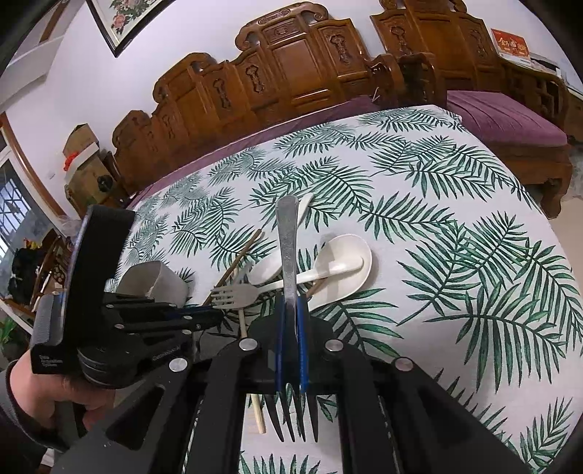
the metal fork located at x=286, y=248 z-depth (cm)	13.9
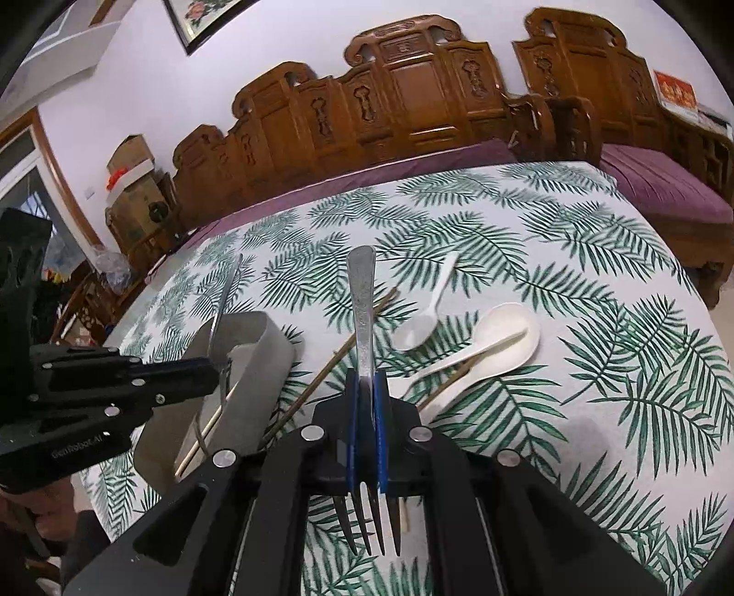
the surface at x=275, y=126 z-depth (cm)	117.5
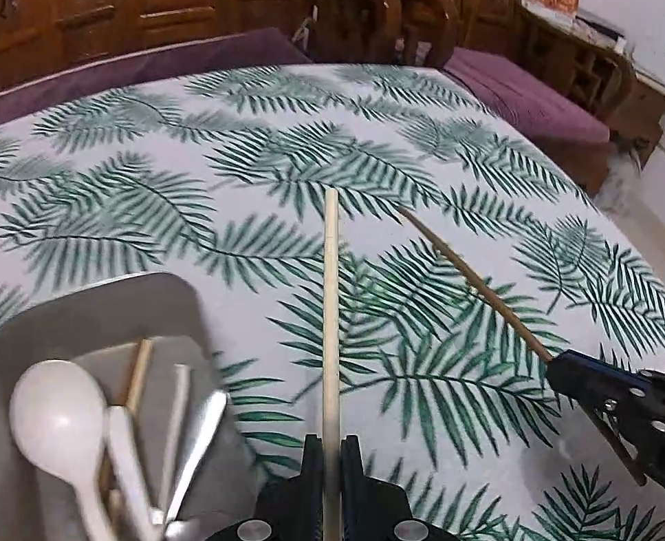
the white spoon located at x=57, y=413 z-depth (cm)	17.3
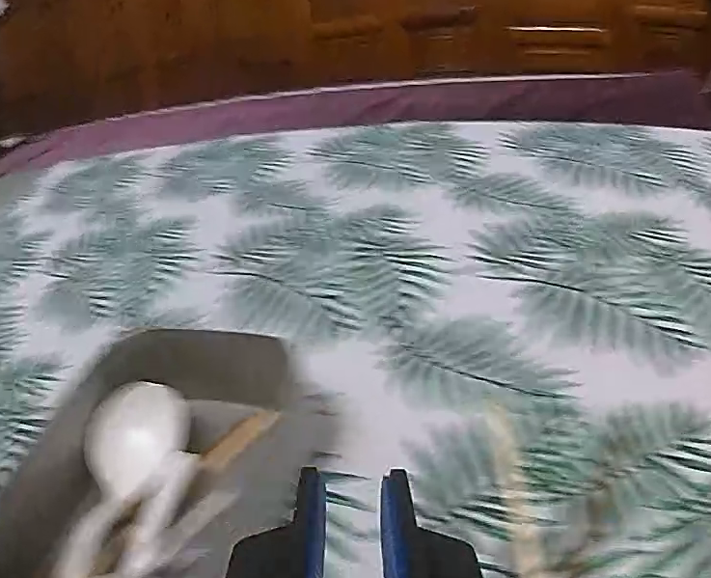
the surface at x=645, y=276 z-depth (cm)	36.0
